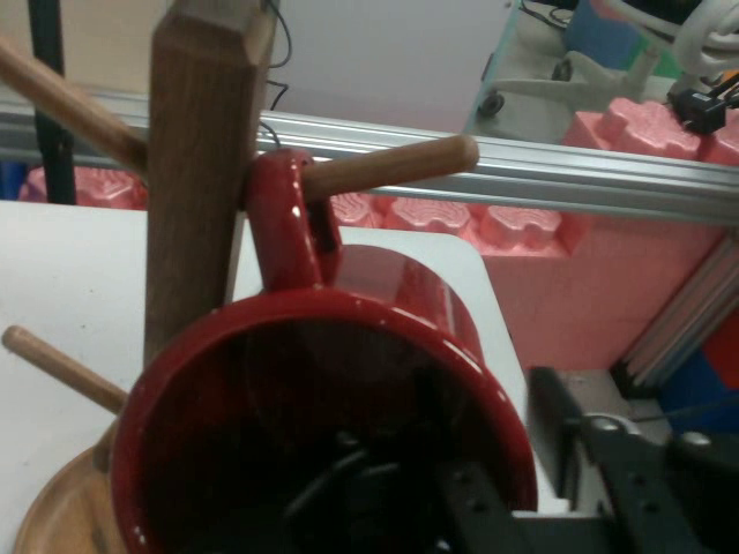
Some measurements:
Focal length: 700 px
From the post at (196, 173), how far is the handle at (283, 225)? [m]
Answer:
I get 0.024 m.
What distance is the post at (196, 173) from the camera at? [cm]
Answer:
Estimated at 16.6 cm.
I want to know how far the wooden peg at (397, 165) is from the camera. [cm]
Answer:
The camera is 17.3 cm from the wooden peg at (397, 165).
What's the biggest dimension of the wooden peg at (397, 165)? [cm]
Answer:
Looks like 4.5 cm.
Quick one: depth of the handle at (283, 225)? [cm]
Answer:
That's 16.5 cm.
